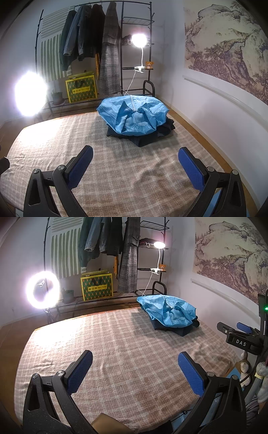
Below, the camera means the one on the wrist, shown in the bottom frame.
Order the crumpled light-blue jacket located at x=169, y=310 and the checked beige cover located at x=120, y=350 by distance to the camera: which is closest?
the checked beige cover
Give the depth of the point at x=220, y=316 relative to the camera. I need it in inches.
32.6 in
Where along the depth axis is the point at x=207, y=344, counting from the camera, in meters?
0.433 m
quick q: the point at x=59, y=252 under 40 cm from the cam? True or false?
false
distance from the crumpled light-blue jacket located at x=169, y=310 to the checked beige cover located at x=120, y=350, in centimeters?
33.8 cm
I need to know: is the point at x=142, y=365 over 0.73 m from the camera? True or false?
false
